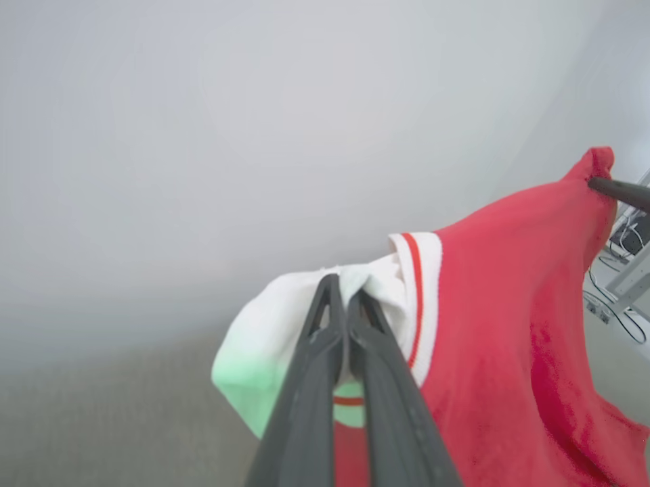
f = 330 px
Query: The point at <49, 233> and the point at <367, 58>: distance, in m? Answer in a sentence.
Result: In the real scene, the point at <49, 233> and the point at <367, 58> are separated by 0.382 m, point to point.
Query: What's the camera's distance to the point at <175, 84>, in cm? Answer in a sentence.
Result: The z-distance from the camera to the point at <175, 84> is 31.1 cm.
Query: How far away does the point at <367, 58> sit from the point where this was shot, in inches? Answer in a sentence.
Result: Relative to the camera, the point at <367, 58> sits at a depth of 14.0 in.
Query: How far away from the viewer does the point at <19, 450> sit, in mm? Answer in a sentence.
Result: The camera sees the point at <19, 450> at a depth of 200 mm.
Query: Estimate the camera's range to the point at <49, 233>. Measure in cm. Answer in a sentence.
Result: The camera is separated from the point at <49, 233> by 35.4 cm.
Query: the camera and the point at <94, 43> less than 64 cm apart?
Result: yes
